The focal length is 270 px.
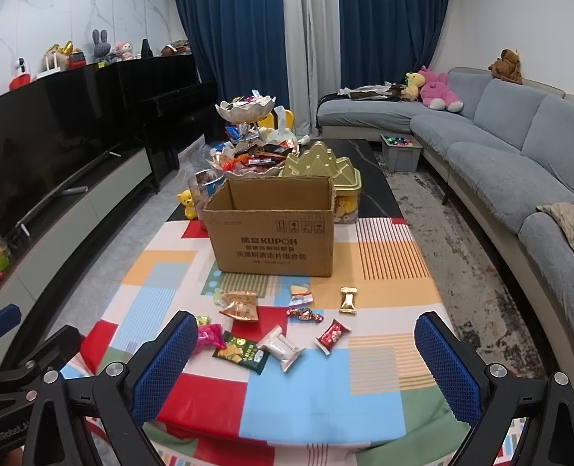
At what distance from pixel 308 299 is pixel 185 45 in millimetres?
3028

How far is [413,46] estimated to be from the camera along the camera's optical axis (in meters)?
2.05

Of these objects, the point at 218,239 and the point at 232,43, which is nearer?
the point at 218,239

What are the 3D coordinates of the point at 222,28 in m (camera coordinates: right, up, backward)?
(-0.710, 2.111, -2.097)

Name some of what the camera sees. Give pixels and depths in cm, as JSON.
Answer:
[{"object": "cardboard box", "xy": [275, 228], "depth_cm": 45.7}, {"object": "patchwork tablecloth", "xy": [324, 407], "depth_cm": 30.7}]

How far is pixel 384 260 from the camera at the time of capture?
534 mm

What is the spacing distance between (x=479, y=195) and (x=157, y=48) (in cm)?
312.2

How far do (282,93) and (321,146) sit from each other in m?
2.29

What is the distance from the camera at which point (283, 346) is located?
367 millimetres

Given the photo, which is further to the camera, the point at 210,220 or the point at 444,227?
the point at 444,227

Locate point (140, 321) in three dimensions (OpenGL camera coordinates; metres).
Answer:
(-0.295, -0.175, -0.454)

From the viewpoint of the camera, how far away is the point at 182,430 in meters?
0.31

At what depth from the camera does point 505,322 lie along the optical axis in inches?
28.08

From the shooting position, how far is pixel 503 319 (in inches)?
28.56

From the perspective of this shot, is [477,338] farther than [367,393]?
Yes

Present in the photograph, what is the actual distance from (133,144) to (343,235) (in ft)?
6.19

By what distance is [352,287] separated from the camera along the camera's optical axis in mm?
485

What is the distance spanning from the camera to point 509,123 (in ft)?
3.97
